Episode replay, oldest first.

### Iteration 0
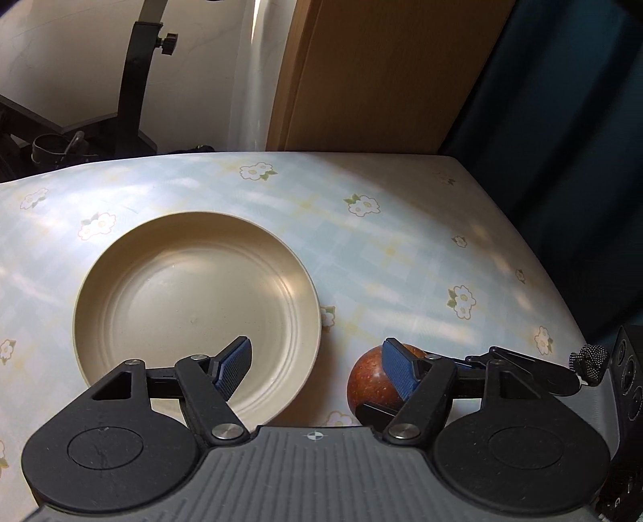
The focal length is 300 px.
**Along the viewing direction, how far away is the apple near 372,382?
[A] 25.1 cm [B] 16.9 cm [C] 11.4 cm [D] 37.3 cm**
[B]

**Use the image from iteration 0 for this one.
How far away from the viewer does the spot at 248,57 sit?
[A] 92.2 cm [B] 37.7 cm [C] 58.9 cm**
[C]

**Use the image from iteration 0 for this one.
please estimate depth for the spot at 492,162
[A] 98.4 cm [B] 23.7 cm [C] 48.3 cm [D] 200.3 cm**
[C]


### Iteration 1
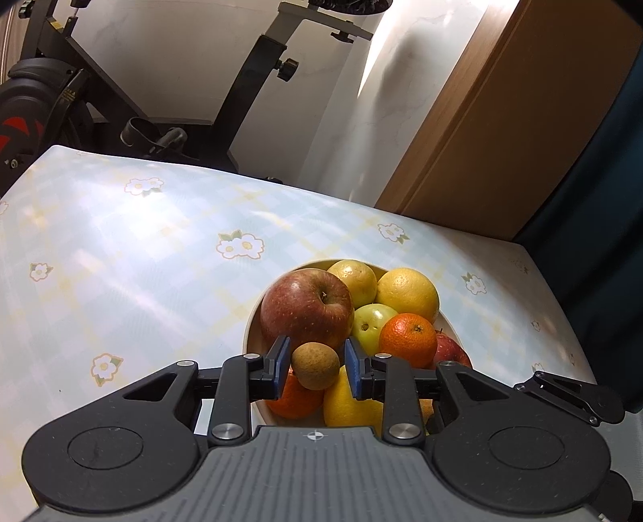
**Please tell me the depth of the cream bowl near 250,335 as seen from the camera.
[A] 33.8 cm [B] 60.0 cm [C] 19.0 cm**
[C]

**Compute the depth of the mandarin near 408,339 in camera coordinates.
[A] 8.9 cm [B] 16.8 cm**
[B]

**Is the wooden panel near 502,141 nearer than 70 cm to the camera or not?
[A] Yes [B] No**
[A]

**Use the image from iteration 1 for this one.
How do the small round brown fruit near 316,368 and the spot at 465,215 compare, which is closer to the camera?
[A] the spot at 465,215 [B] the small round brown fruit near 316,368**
[B]

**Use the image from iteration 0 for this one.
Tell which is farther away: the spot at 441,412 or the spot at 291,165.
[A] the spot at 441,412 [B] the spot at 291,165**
[B]

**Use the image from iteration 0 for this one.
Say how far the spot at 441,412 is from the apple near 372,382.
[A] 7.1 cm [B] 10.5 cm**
[B]

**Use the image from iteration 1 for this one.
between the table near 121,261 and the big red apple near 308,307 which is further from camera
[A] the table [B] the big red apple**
[A]

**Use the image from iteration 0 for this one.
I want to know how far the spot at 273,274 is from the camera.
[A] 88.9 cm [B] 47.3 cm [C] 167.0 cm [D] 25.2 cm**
[D]

